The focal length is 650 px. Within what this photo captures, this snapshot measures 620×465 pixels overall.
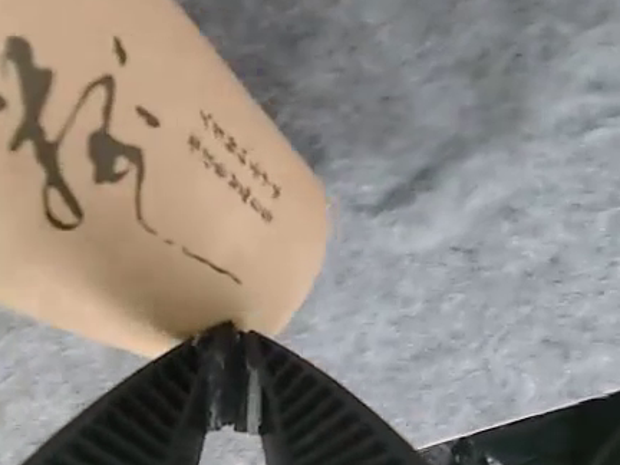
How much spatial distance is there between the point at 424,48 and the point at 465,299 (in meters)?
0.073

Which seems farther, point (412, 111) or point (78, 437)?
point (412, 111)

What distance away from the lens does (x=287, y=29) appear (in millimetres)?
152

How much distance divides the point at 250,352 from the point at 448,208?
7.9 cm

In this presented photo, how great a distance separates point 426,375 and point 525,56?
0.310 ft

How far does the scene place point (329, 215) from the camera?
16.9 cm

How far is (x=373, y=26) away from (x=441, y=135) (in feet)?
0.109

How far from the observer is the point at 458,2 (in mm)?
158

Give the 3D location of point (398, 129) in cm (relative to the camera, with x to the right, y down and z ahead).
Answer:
(2.2, -2.6, 16.6)

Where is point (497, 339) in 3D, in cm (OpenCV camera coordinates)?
(5.6, 3.2, 19.7)

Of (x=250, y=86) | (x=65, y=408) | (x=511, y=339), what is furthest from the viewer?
(x=511, y=339)

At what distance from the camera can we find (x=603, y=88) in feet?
0.570

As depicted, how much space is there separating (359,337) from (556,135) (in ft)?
0.252

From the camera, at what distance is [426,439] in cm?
20.7

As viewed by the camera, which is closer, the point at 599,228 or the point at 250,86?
the point at 250,86

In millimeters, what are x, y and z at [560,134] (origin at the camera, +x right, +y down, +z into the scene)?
(66, -26, 176)

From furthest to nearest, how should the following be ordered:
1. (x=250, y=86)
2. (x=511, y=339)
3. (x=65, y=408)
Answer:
(x=511, y=339) > (x=65, y=408) > (x=250, y=86)

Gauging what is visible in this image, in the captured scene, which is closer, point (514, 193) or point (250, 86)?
point (250, 86)

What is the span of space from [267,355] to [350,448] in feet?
0.097

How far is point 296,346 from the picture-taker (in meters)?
0.184

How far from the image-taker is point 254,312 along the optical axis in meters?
0.150

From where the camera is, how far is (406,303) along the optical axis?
0.610 feet

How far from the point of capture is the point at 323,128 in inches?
6.38
